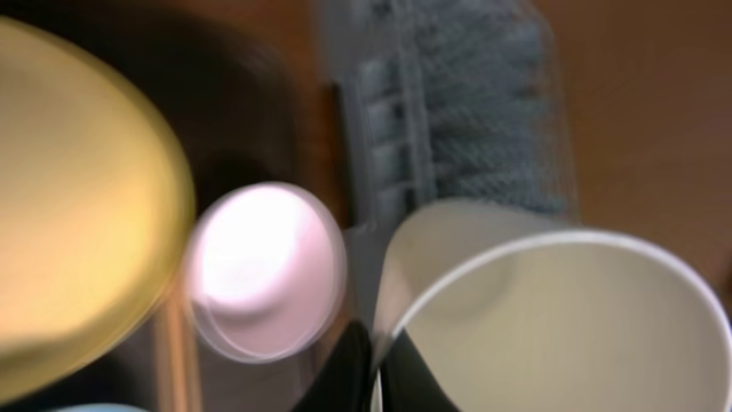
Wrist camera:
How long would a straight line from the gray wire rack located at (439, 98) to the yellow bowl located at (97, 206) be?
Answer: 364 mm.
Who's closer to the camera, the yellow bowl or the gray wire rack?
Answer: The yellow bowl.
